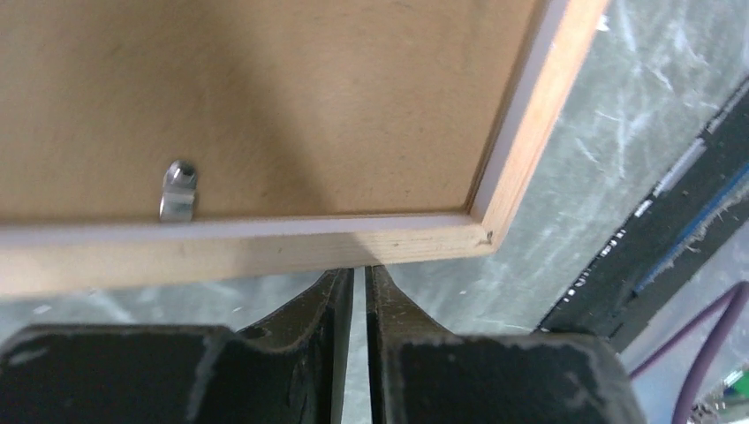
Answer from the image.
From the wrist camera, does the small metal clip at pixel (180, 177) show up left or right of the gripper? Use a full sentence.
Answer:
Relative to the end effector, the small metal clip at pixel (180, 177) falls on the left.
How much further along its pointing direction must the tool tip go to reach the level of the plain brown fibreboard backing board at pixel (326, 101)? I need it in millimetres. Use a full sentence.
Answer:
In the pointing direction, the distance still to close between the jaws and the plain brown fibreboard backing board at pixel (326, 101) is 15 mm.
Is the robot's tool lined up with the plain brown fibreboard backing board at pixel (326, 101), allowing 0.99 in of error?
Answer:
no
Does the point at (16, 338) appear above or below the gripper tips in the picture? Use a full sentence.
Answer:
In the picture, the point at (16, 338) is below the gripper tips.
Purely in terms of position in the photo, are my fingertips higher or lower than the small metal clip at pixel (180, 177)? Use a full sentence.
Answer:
In the photo, the fingertips appear lower than the small metal clip at pixel (180, 177).
